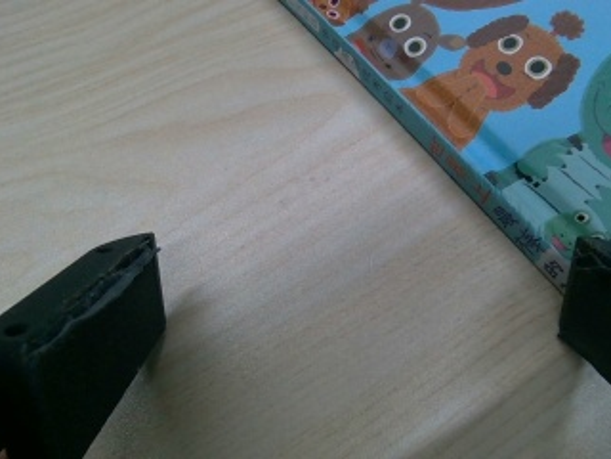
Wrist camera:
estimated depth of the spot at pixel (144, 94): 13.5 cm
farthest of the spot at pixel (199, 157) and the spot at pixel (358, 329): the spot at pixel (199, 157)
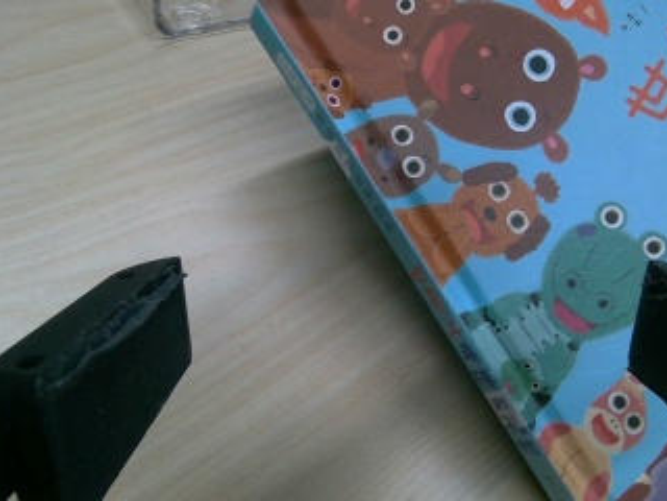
estimated depth of the spot at pixel (59, 97): 17.6 cm
farthest of the spot at pixel (171, 276) and the spot at pixel (249, 447): the spot at pixel (249, 447)
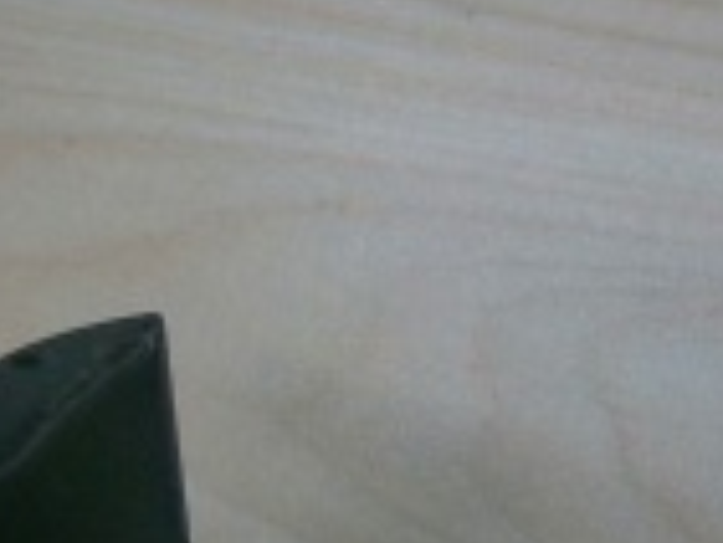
estimated depth of the spot at pixel (648, 120): 13.0 cm
farthest of the spot at pixel (253, 120) and the spot at pixel (182, 530): the spot at pixel (253, 120)
